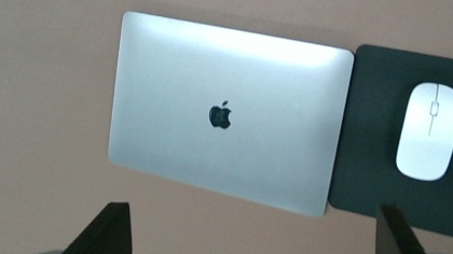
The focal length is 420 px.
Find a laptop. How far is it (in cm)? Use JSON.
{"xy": [224, 111], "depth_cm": 53.0}
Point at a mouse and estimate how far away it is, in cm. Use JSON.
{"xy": [433, 112], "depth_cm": 46.8}
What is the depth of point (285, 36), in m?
0.516
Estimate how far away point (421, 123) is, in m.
0.472
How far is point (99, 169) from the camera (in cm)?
58.9
